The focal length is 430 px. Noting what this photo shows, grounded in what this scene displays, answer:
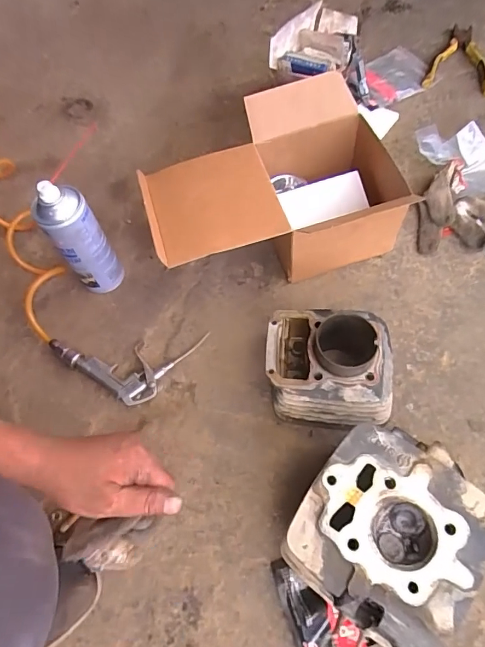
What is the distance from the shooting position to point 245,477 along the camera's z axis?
1.657ft

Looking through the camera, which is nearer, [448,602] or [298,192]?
[448,602]

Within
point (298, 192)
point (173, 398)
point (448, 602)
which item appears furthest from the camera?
point (298, 192)

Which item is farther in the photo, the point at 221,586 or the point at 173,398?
the point at 173,398

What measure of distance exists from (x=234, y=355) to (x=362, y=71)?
54.1cm

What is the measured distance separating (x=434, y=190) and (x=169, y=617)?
658 mm

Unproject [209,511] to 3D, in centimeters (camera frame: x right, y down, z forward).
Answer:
(-3.7, 21.6, 49.6)

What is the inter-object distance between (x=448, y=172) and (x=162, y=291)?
1.536ft

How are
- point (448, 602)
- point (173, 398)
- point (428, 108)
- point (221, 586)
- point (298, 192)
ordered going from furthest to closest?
point (428, 108), point (298, 192), point (173, 398), point (221, 586), point (448, 602)

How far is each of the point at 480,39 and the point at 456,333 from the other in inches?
27.82

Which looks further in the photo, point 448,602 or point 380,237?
point 380,237

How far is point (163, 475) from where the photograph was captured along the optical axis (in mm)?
407

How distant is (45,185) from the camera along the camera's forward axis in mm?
494

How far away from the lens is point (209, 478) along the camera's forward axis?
20.07 inches

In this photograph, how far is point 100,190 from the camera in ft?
2.41

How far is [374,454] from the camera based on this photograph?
41.8 centimetres

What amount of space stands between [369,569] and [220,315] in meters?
0.35

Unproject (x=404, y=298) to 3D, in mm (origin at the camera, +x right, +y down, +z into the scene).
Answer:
(225, -35, 600)

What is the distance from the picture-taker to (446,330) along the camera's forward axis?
570mm

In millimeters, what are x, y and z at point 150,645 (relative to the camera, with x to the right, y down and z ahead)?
(-94, 327, 440)

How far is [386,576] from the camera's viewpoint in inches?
14.66

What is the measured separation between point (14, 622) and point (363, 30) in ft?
3.60

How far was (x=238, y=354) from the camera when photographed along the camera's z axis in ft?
1.91
